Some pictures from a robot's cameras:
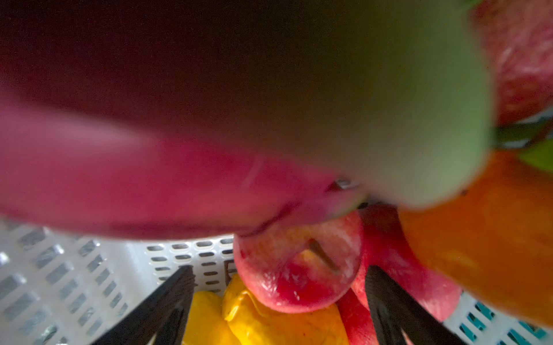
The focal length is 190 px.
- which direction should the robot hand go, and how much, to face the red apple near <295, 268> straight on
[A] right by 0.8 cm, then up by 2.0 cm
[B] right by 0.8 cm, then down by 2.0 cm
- [A] right by 0.8 cm, then up by 2.0 cm
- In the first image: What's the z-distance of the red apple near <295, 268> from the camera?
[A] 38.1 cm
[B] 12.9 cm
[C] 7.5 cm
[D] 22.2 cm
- [C] 7.5 cm
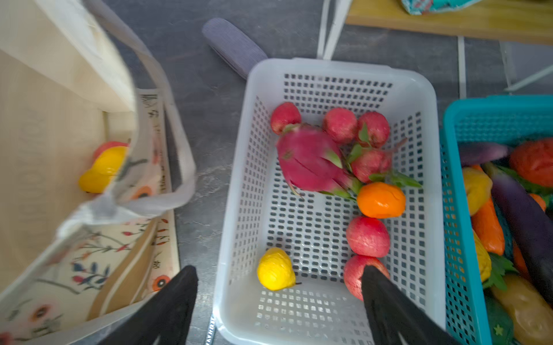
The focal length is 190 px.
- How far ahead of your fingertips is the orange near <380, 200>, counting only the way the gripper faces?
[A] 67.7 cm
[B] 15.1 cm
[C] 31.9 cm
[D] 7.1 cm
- [B] 15.1 cm
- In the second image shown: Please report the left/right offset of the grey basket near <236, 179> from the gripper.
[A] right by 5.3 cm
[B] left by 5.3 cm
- [B] left by 5.3 cm
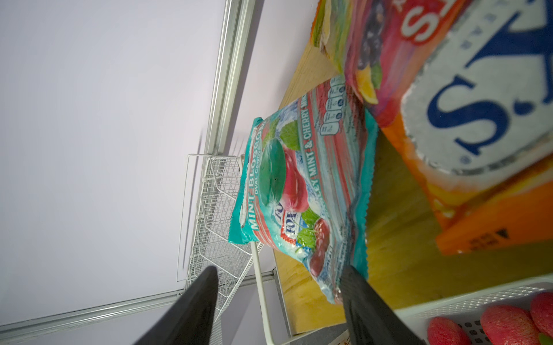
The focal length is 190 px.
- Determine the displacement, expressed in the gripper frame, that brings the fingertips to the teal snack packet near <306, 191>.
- right by 1.9 cm, then up by 1.4 cm, then forward by 4.8 cm
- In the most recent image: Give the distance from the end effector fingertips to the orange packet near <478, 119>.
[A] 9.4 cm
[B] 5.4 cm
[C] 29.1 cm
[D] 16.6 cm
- [A] 9.4 cm
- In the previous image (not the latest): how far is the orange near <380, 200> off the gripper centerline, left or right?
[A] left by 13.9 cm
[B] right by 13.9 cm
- [B] right by 13.9 cm
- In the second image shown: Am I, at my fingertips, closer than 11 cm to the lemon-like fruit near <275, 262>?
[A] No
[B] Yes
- [A] No
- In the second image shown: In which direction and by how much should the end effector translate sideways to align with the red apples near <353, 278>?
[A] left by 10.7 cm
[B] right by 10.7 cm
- [B] right by 10.7 cm
